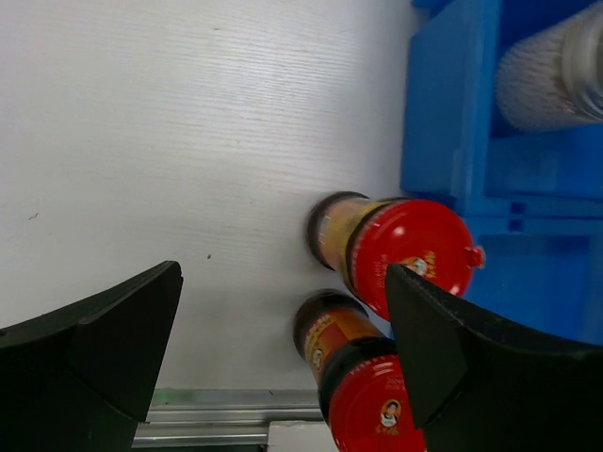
Can you measure pixel (426, 22) to pixel (327, 226) (centimetres)? Digits only.
19.9
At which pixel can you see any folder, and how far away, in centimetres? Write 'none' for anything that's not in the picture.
none
Give a pixel on any caps, and its distance along the optical axis in centimetres. Write 'none' for anything that's not in the picture.
(377, 410), 19.5 cm
